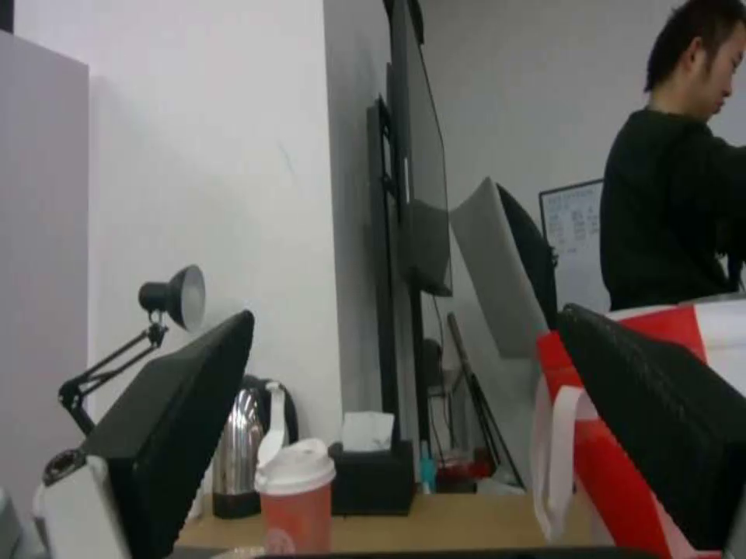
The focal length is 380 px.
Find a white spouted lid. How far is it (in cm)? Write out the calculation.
Position in the image: (301, 468)
Edges: (283, 448), (301, 492)
Apparent span = √((301 - 283)² + (492 - 448)²) = 48 px
Actual span ≈ 4.8 cm
Depth = focal length × actual span / apparent span = 380 × 4.8 / 48 = 38.0 cm
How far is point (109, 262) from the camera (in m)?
1.200
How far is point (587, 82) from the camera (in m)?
2.833
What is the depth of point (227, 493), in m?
0.860
